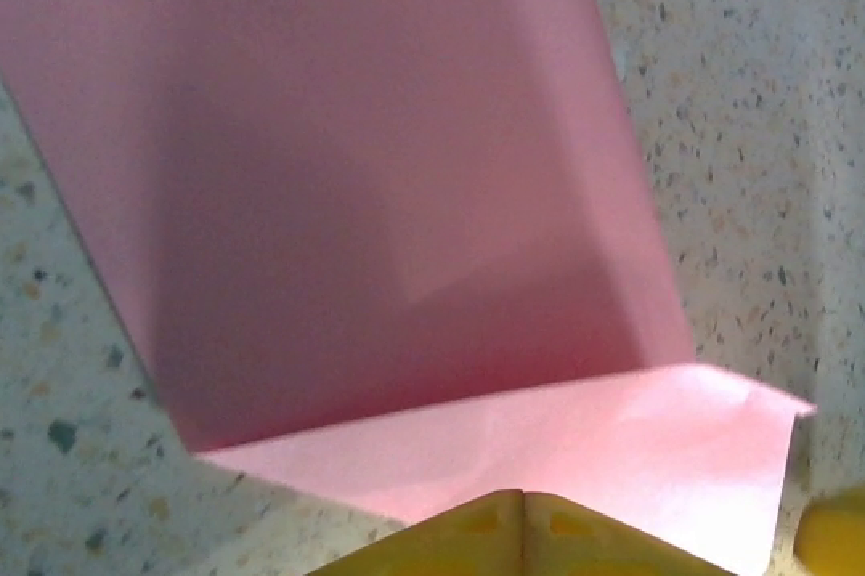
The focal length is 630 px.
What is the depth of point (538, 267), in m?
0.123
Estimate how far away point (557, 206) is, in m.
0.125
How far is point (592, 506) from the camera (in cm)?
13.4
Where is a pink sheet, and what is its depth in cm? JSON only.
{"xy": [337, 143], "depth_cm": 10.2}
